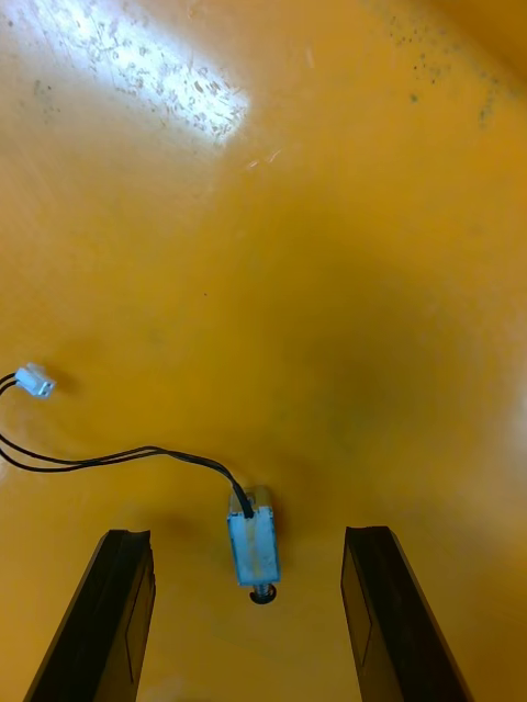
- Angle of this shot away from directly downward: 16 degrees
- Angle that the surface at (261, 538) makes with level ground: 5 degrees
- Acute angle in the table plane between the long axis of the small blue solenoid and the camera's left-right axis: 83 degrees
